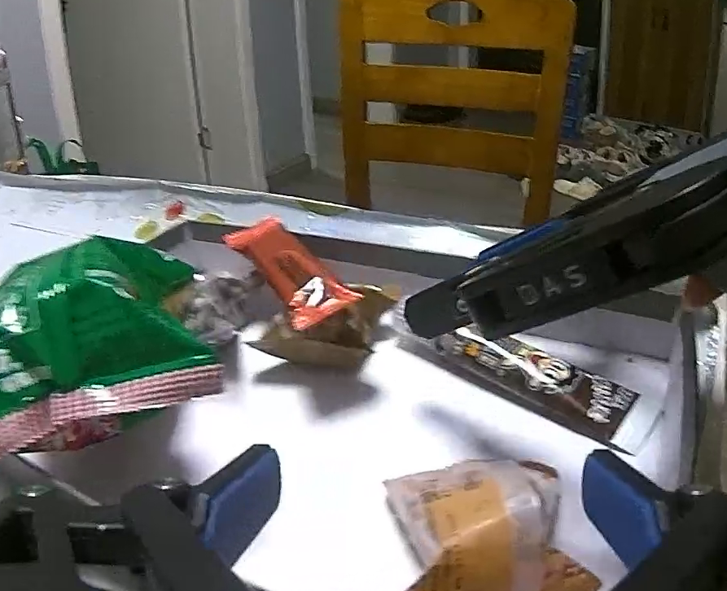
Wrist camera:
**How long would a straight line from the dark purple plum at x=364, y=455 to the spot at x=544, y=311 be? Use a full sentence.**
The camera can't see the dark purple plum from here.

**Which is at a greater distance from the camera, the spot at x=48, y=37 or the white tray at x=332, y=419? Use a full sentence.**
Of the pair the spot at x=48, y=37 and the white tray at x=332, y=419, the one farther out is the spot at x=48, y=37.

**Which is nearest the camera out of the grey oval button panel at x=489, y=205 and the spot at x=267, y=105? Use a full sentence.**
I can't spot any grey oval button panel.

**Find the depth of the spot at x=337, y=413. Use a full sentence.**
Along the camera's viewing axis, the spot at x=337, y=413 is 0.8 ft out.

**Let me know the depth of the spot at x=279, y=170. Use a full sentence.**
The picture puts the spot at x=279, y=170 at a depth of 8.7 ft.

